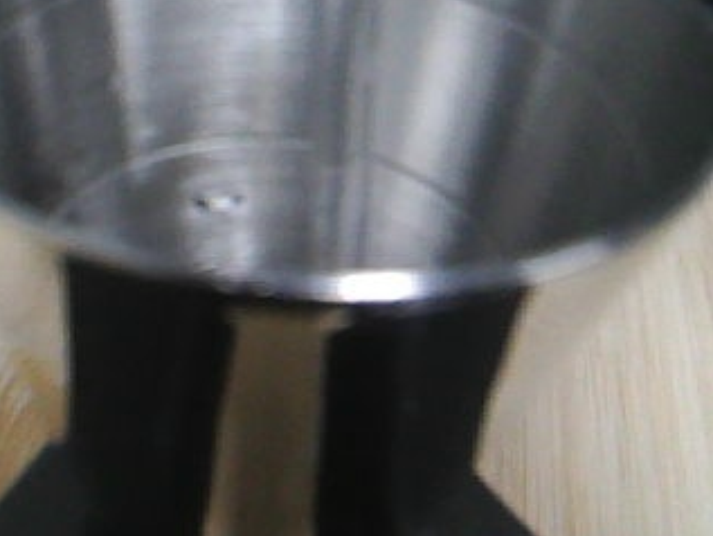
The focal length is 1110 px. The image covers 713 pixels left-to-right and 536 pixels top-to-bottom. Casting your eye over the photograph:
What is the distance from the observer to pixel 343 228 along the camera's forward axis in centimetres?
11.5

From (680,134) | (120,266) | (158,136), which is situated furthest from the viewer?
(158,136)

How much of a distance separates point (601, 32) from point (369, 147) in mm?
29

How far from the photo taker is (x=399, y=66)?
0.086 m

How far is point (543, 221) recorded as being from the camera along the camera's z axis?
93mm

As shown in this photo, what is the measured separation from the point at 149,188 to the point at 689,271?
0.156 meters

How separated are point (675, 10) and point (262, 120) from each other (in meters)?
0.045

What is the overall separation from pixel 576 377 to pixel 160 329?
0.164m

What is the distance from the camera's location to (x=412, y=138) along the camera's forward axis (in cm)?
10.4

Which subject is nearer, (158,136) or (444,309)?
(444,309)

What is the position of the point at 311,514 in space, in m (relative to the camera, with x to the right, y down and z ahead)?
(-0.003, 0.014, 0.068)

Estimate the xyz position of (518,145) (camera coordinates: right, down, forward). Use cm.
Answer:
(1.3, -1.0, 9.2)

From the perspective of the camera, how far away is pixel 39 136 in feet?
0.285

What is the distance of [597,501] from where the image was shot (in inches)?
7.40

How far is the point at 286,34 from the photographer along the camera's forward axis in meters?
0.092

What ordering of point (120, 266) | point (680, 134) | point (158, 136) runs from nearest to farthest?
point (120, 266) < point (680, 134) < point (158, 136)

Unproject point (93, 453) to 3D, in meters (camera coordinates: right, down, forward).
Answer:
(-0.016, 0.011, 0.069)

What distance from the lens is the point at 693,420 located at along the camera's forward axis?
0.203 metres

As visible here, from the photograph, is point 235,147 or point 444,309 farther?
point 235,147

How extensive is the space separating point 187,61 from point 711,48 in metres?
0.042

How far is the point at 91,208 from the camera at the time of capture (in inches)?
3.85

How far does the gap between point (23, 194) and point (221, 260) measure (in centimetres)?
3.0
